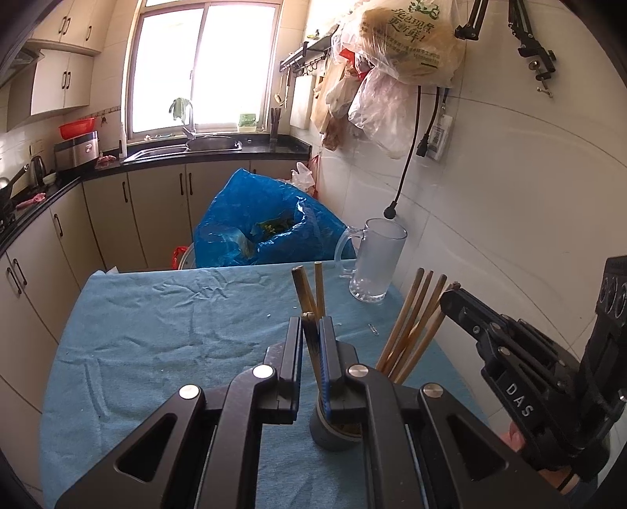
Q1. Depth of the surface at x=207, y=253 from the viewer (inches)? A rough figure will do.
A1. Around 25in

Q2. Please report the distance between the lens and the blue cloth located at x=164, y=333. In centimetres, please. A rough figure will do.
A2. Around 33cm

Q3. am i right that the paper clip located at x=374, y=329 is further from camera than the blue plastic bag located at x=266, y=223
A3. No

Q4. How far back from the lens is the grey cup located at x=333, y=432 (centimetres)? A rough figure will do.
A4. Around 19cm

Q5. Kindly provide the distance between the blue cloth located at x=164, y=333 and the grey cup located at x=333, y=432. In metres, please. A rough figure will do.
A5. Around 0.30m

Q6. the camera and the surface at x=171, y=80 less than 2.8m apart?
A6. Yes

